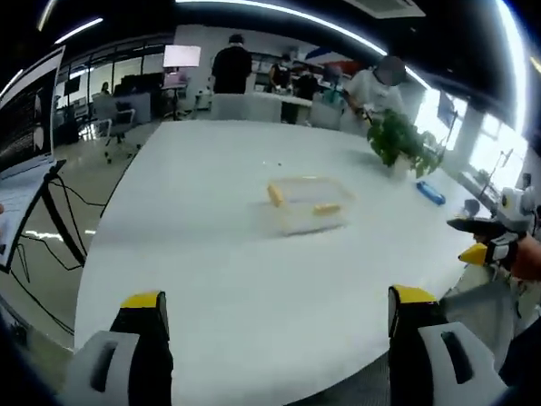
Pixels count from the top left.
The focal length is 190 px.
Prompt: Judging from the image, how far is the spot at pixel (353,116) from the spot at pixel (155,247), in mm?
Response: Around 1681 mm.

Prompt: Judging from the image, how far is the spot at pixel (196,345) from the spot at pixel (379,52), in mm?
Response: Around 6190 mm.

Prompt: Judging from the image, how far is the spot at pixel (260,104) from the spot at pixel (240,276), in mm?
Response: Around 1081 mm.

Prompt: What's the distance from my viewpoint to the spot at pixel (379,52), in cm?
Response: Estimated at 338.4 cm.

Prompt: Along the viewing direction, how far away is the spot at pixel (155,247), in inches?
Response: Estimated at 11.6 in.

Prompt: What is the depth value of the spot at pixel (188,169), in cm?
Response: About 52.1 cm from the camera.

